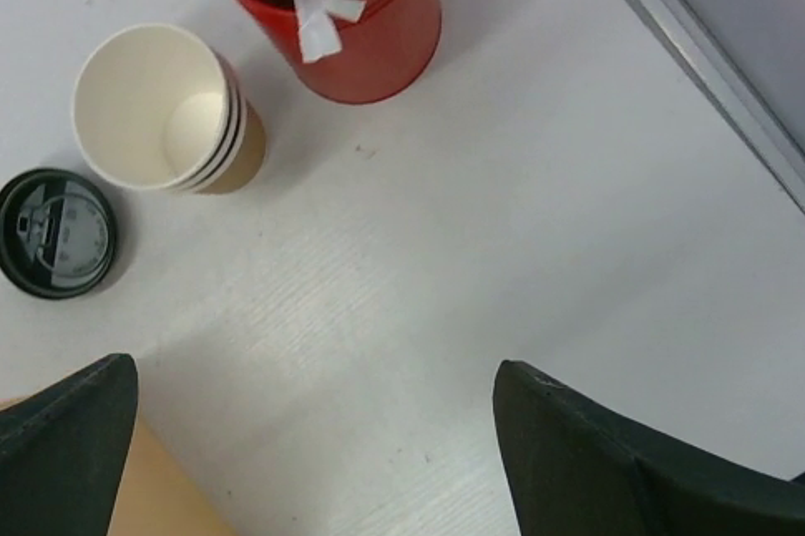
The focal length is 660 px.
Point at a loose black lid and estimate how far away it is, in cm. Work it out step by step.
Pixel: (52, 231)
Endpoints: (5, 186), (100, 281)
Apparent size = √((100 - 5)² + (281 - 186)²) = 134 px
True size ≈ 9.4 cm
Distance = focal length × true size / apparent size = 660 × 9.4 / 134 = 46.3 cm
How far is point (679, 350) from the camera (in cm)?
39.6
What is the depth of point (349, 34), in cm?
30.4
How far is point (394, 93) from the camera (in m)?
0.423
